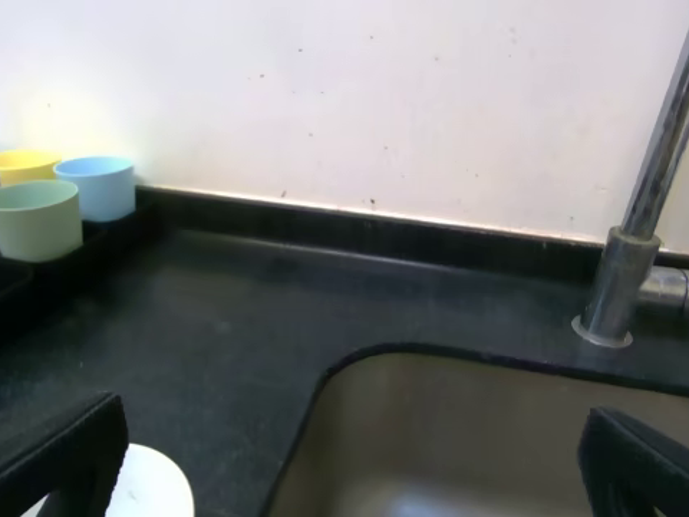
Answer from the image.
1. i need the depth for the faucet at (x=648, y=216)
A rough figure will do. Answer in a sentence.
The depth is 0.33 metres.
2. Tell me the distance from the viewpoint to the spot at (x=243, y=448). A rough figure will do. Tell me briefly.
Somewhere near 0.28 metres.
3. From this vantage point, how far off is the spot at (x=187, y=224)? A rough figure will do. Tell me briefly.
Roughly 0.54 metres.
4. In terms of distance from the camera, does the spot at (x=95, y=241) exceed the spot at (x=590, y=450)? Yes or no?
Yes
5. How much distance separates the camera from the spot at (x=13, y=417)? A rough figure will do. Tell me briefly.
Maybe 0.30 metres.
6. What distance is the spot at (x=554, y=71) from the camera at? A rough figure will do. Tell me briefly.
About 0.40 metres.
